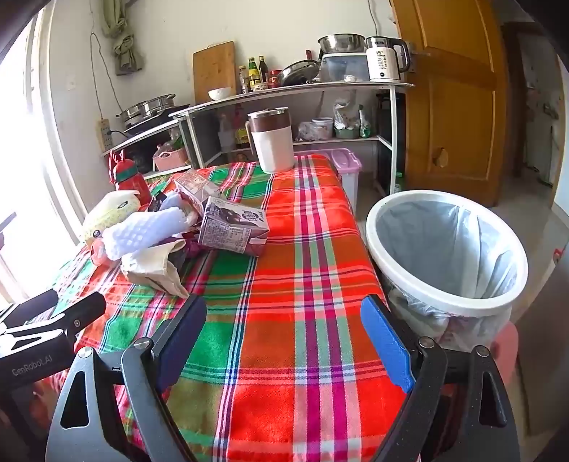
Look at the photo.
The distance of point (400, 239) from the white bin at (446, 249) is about nine centimetres.
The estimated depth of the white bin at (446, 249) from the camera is thirty-one centimetres.
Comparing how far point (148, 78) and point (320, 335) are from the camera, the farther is point (148, 78).
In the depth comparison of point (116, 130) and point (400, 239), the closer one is point (400, 239).
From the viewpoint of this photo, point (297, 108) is one hundred twenty-six centimetres away.
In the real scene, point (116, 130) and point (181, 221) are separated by one hundred fifty-one centimetres, point to point.
